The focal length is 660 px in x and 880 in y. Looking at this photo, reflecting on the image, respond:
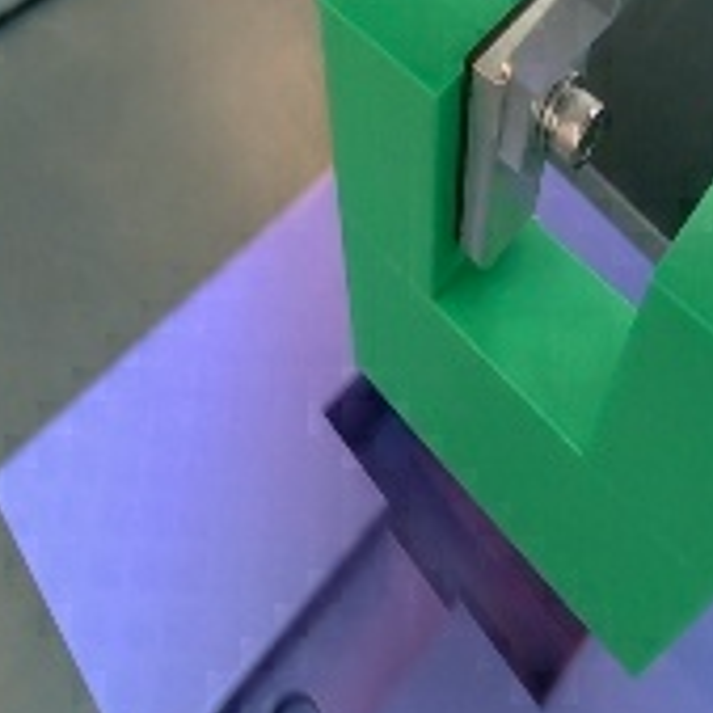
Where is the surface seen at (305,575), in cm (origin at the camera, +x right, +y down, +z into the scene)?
(-1.6, 5.4, 22.1)

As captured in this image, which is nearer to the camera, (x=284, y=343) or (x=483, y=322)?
(x=483, y=322)

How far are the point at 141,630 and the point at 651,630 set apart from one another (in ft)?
0.496

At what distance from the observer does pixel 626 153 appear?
328 millimetres

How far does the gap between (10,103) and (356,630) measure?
29.5 cm

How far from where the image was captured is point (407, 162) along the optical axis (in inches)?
4.98

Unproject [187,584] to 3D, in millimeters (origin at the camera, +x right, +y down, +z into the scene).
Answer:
(-54, 55, 220)

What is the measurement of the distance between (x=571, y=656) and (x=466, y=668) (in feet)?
0.126

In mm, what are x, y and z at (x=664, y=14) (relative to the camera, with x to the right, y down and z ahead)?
(139, -116, 281)

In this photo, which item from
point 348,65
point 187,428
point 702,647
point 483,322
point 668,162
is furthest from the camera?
point 668,162

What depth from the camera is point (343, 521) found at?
0.227 metres

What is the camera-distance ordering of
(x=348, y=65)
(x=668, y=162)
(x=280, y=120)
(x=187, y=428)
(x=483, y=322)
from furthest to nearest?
(x=280, y=120) > (x=668, y=162) > (x=187, y=428) > (x=483, y=322) > (x=348, y=65)

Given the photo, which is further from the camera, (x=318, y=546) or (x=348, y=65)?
(x=318, y=546)

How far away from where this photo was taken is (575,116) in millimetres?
106

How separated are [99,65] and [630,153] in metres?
0.298

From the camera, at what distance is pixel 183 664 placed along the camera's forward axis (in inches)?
8.33

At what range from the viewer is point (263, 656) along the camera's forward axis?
0.214 m

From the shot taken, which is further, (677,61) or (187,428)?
(677,61)

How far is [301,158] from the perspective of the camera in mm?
353

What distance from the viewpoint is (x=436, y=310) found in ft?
0.491

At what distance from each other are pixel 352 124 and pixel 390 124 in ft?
0.042

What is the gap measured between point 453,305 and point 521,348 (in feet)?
0.055

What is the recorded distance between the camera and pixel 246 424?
0.788 ft
